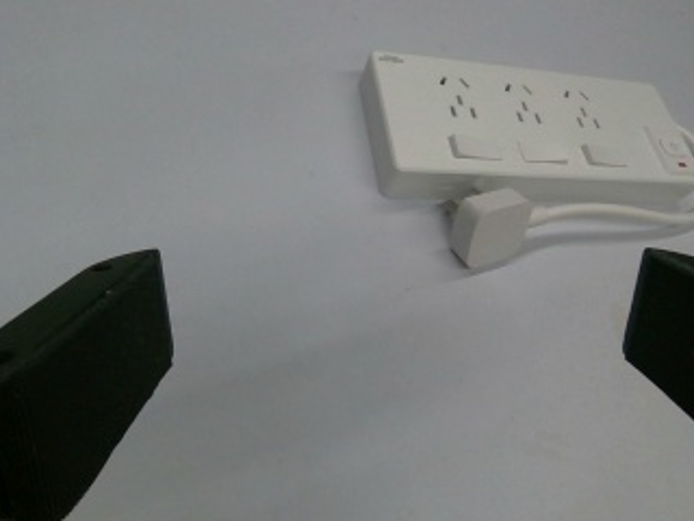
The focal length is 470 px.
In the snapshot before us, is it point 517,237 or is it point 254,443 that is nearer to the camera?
point 254,443

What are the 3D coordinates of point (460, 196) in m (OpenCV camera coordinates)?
(0.063, -0.035, 0.259)

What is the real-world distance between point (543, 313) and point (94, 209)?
225 millimetres

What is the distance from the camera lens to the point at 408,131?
0.25 metres

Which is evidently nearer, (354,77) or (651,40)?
(354,77)

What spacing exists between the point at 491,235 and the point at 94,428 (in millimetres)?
196

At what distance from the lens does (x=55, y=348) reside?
63 millimetres

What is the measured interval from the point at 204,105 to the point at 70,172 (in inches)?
2.96

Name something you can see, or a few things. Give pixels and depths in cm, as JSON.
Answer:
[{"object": "power strip", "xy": [521, 124], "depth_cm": 26.8}]

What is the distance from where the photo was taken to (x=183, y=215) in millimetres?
224

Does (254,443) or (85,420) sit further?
(254,443)

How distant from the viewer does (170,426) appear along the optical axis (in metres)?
0.18

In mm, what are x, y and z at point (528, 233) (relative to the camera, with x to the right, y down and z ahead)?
(103, -15, 264)

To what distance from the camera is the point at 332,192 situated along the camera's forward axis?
249 mm

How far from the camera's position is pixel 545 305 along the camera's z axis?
246 mm

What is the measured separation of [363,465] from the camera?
191 mm

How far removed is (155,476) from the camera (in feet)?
0.57

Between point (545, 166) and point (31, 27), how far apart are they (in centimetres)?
28.5
